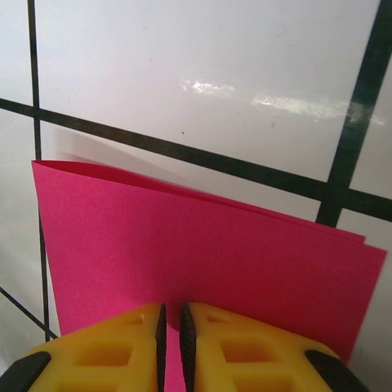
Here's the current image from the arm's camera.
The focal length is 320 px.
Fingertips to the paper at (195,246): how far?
Looks like 2.5 cm.

